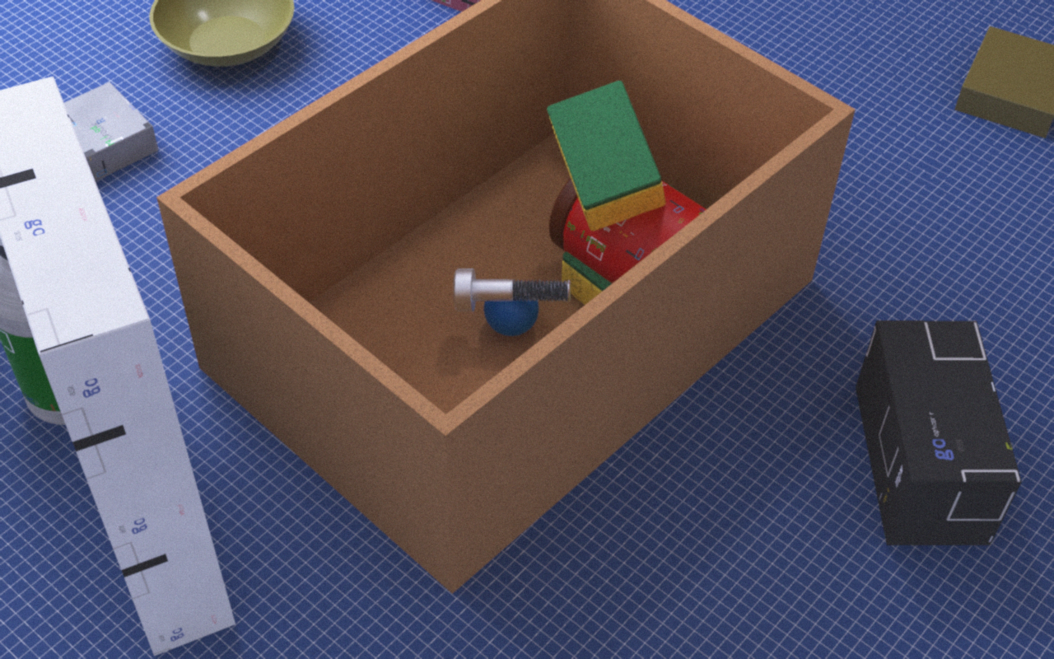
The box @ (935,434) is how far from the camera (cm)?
90.1

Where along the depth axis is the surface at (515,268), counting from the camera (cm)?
108.5

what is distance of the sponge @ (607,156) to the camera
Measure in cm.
98.2

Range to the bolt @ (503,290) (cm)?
100.0

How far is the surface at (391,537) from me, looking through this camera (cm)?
92.9

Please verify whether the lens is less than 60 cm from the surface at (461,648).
No

